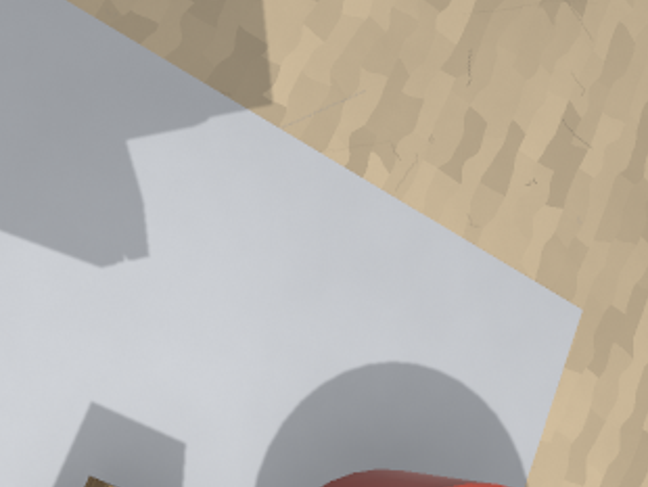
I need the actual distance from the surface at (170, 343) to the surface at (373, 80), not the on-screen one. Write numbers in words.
one hundred sixteen millimetres

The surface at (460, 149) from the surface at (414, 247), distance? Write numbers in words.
forty-one millimetres

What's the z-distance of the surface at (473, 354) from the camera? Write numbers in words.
two hundred seventy-four millimetres

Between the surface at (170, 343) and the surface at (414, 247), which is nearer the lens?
the surface at (170, 343)

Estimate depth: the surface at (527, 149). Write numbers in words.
three hundred one millimetres

